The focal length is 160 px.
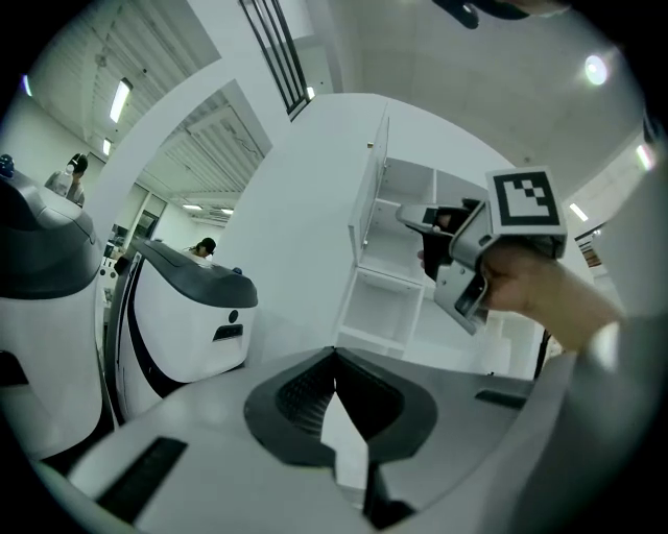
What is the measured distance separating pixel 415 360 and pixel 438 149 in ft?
5.283

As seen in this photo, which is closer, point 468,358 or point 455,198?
point 468,358

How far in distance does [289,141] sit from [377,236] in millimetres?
1412

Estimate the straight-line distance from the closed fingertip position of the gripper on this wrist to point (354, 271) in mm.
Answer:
516

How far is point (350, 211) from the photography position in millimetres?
998

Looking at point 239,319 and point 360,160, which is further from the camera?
point 360,160

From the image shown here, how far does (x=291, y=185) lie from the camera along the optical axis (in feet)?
3.789

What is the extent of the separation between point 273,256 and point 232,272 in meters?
0.471

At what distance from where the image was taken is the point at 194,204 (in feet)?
12.913

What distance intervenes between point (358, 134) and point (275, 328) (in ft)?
5.732

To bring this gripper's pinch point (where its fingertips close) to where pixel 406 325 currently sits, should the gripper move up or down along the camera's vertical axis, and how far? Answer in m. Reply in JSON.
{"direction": "down", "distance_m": 0.187}

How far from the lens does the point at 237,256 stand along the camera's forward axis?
1086 mm

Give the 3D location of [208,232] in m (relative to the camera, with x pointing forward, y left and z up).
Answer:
(4.441, 4.212, 1.230)

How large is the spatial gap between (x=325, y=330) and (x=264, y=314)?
40.2 centimetres

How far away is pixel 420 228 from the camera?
171 mm

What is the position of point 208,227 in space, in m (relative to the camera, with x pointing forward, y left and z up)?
(4.487, 4.273, 1.391)

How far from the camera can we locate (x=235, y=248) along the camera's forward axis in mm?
1108

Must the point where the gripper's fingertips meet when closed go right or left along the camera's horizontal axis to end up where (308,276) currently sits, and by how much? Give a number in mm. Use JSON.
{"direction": "left", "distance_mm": 157}

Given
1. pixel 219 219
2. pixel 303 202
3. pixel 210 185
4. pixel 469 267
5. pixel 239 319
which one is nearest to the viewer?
pixel 469 267

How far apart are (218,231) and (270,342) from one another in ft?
16.593

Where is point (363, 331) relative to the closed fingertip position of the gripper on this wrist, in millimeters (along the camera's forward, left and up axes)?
(666, -151, -273)

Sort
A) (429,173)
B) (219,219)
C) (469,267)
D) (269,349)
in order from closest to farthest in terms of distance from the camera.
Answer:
(469,267) → (429,173) → (269,349) → (219,219)

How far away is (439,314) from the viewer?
2.427 ft

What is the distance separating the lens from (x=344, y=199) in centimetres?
102.7

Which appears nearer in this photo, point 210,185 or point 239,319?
point 239,319

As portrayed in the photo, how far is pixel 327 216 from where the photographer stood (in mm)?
1020

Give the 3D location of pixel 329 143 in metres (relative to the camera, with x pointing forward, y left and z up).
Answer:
(1.215, 0.034, 1.142)
